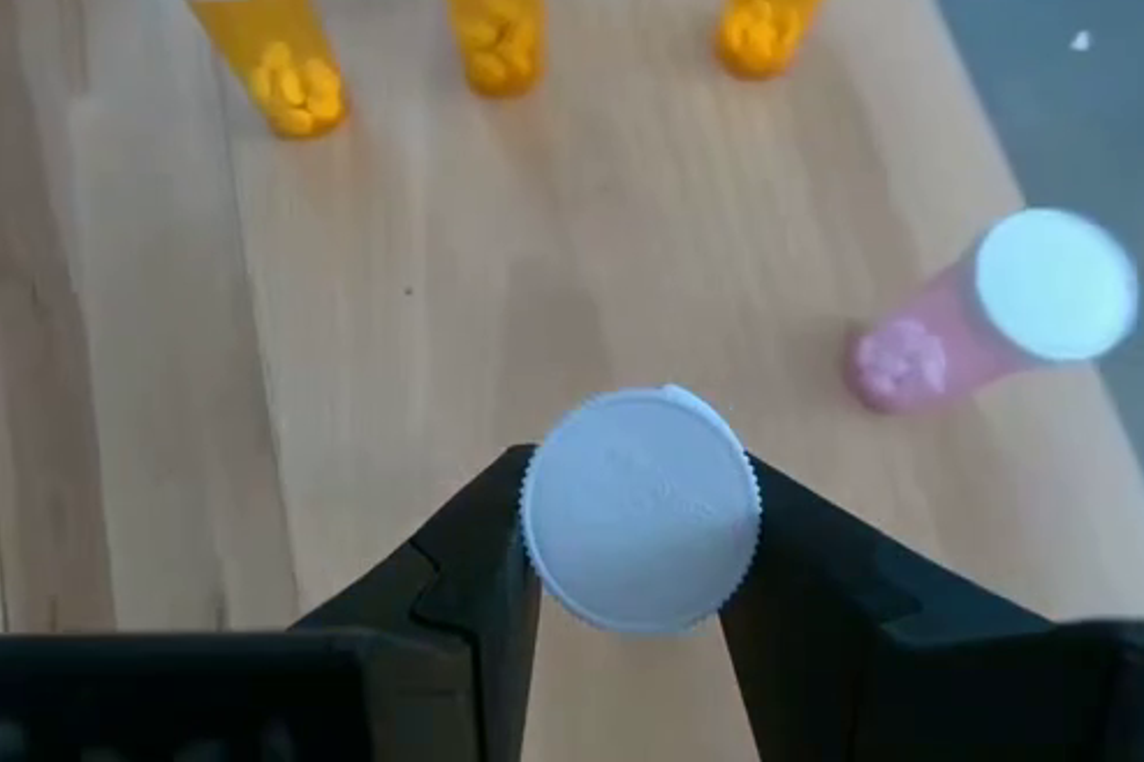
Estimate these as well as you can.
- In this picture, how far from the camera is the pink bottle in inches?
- about 4.7 in
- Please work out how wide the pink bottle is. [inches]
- about 0.9 in
